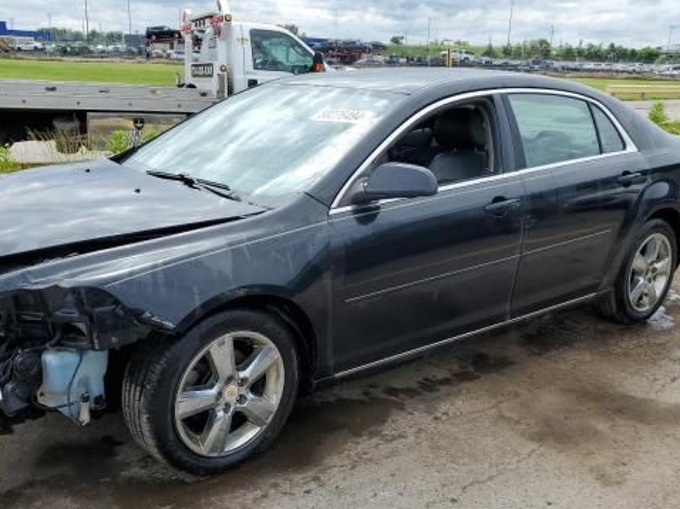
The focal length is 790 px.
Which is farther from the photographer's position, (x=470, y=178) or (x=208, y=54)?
(x=208, y=54)

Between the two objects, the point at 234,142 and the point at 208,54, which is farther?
the point at 208,54

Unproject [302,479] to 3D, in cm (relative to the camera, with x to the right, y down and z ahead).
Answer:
(-16, 95, 329)

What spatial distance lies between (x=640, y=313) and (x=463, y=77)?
2205mm

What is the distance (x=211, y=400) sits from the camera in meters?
3.16

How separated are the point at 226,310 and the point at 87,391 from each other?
0.62m

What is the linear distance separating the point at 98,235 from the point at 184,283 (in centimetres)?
39

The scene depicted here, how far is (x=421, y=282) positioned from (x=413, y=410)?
0.71 m

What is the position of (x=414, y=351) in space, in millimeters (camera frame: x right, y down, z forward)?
(367, 481, 3885)

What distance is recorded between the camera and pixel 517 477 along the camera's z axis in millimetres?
3393

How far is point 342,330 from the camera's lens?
11.5 feet

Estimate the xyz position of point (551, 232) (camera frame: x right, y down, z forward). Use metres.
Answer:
(1.15, -0.12, 4.35)

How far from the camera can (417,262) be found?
3.72 meters

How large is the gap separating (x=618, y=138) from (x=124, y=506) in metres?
3.58

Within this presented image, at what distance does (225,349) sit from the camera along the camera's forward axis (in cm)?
314

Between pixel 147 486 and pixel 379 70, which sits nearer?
pixel 147 486

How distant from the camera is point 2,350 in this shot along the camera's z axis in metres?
2.88

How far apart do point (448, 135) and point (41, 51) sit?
82.3m

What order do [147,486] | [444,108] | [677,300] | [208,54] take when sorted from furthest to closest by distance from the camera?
[208,54] > [677,300] > [444,108] > [147,486]

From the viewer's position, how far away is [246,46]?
13.5 m

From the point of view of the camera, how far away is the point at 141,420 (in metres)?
3.00

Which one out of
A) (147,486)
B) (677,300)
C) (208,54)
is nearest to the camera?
(147,486)

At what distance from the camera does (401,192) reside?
11.3 feet
